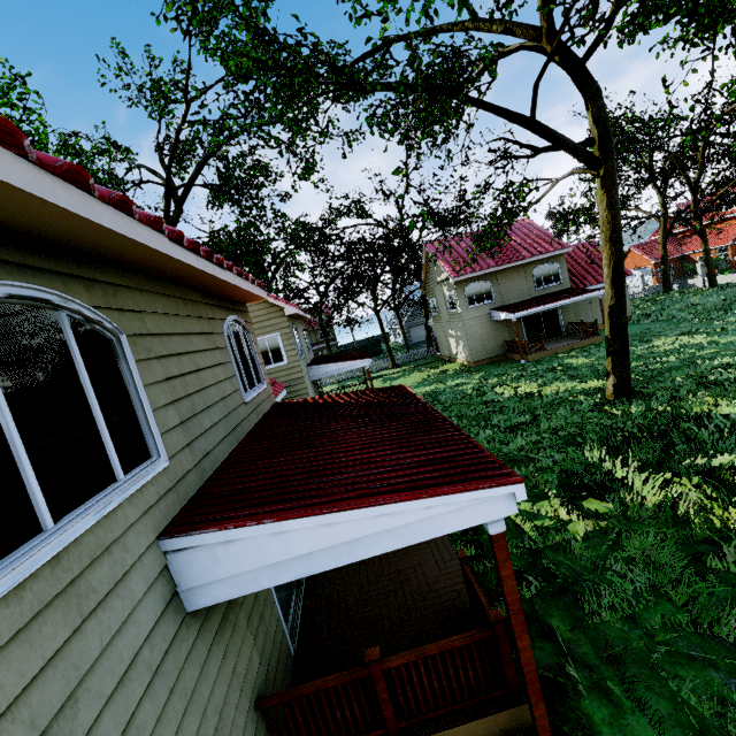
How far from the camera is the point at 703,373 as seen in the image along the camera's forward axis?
13.5 metres

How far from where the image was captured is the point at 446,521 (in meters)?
3.35

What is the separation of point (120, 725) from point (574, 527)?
298 inches

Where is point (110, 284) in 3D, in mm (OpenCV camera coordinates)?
(-2419, -785, 3463)

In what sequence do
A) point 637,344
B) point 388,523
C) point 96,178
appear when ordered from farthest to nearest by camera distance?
point 96,178
point 637,344
point 388,523

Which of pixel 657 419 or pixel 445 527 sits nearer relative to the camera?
pixel 445 527

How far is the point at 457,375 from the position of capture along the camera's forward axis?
24594 mm

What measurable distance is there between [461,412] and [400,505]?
13.8 metres

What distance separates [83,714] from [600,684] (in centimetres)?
535

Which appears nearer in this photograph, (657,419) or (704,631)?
(704,631)

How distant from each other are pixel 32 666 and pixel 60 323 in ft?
7.01

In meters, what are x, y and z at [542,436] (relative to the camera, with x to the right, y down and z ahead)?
(5.57, 2.19, 11.77)

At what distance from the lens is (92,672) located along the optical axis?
2188 millimetres

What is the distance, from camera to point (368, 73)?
15953 millimetres

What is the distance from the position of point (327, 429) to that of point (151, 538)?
10.4ft

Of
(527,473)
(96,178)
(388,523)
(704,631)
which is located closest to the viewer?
(388,523)

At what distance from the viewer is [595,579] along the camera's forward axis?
595 centimetres

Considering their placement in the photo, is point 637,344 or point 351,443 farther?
point 637,344

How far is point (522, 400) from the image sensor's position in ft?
51.6

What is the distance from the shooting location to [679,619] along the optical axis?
16.2ft

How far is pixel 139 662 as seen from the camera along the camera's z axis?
256 cm

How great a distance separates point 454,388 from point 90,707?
66.4 feet

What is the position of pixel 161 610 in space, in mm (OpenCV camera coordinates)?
(-1634, 1916, 2912)
